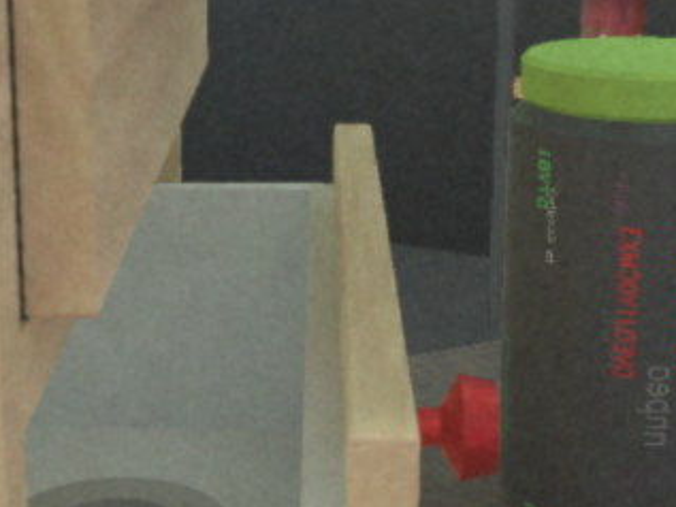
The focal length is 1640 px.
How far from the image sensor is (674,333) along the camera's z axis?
1.625 ft

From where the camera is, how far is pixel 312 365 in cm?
36.8

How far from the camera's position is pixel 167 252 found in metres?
0.539

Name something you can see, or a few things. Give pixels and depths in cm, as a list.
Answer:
- jar (640, 286): 49.2 cm

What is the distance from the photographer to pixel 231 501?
0.498 metres
